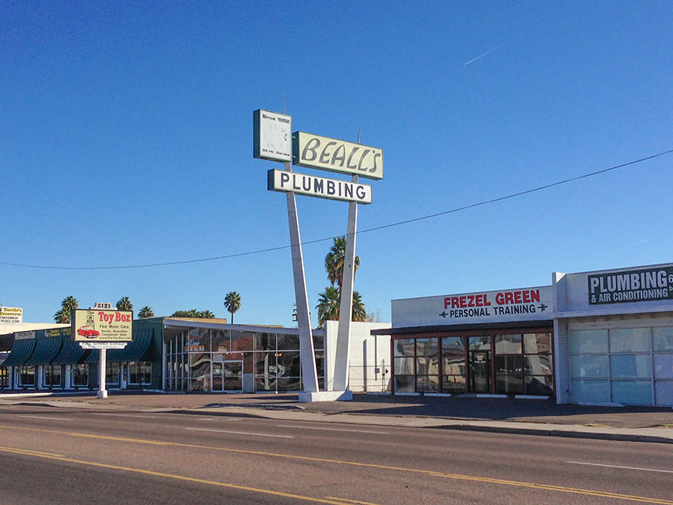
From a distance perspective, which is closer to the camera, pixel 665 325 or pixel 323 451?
pixel 323 451

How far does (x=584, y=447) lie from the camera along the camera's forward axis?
17505 mm

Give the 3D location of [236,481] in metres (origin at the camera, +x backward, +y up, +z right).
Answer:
(-11.60, -3.43, -1.50)

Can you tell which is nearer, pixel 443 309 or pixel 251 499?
pixel 251 499

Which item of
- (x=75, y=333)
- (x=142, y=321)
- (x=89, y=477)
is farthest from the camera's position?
(x=142, y=321)

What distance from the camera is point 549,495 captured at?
10401 millimetres

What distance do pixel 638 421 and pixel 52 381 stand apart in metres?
56.7

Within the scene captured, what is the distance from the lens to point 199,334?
54.0m

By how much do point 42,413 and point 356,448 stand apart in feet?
66.4

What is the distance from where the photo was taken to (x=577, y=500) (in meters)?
10.1

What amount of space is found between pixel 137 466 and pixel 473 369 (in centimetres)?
2536

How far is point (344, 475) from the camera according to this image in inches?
485

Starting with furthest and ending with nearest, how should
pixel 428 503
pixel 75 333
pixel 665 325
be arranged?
pixel 75 333 → pixel 665 325 → pixel 428 503

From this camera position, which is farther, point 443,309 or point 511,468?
point 443,309

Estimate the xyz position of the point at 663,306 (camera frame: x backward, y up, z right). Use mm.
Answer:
(-28653, -2008, 12048)

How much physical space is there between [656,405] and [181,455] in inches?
818

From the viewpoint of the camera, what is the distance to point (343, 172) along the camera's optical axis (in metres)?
38.8

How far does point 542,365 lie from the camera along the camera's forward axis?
33.9m

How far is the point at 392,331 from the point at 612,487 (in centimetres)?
2899

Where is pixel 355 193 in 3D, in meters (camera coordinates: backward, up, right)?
(-38.66, 2.95, 0.94)

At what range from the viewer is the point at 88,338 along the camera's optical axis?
48289mm

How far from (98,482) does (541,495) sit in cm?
646

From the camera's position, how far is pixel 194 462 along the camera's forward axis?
14022mm
